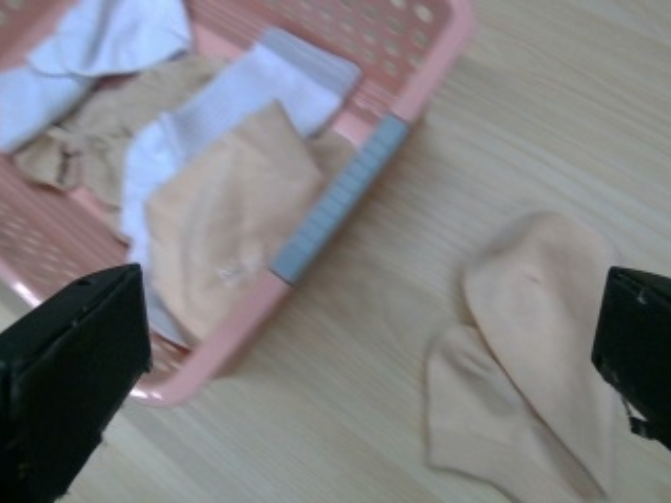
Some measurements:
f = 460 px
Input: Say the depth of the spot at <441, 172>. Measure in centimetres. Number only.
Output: 26
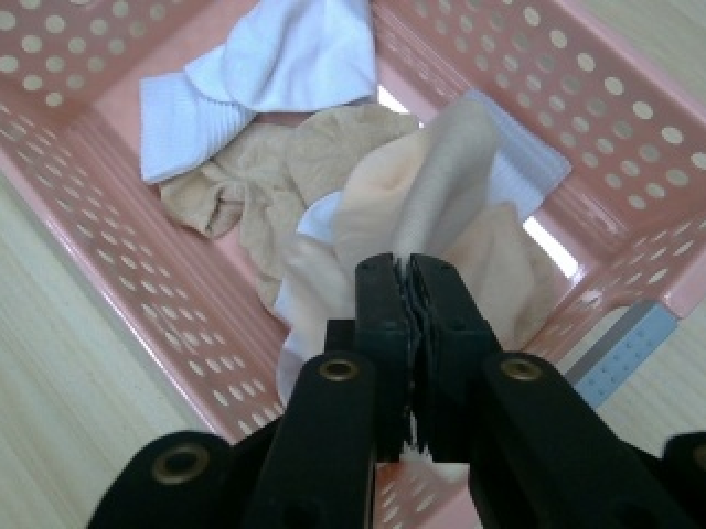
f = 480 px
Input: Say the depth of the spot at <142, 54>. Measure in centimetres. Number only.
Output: 28
